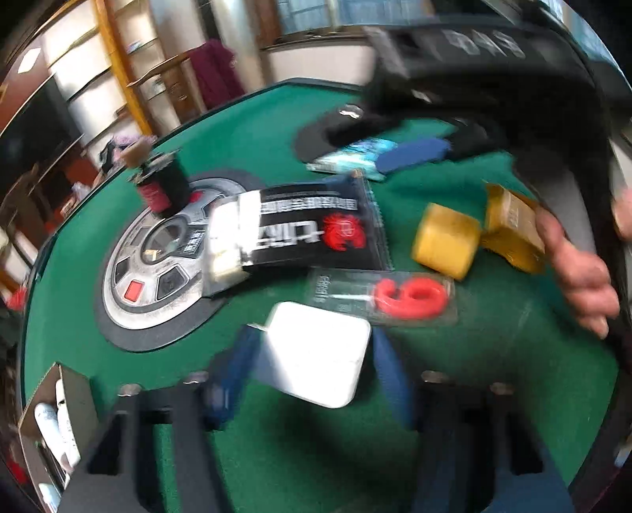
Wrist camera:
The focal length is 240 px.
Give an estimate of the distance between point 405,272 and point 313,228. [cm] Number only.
6.3
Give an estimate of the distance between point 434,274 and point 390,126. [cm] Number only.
10.2
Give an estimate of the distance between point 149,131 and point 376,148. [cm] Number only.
207.6
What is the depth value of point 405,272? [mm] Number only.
145
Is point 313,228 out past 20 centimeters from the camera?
No.
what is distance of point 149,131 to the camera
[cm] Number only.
139.8
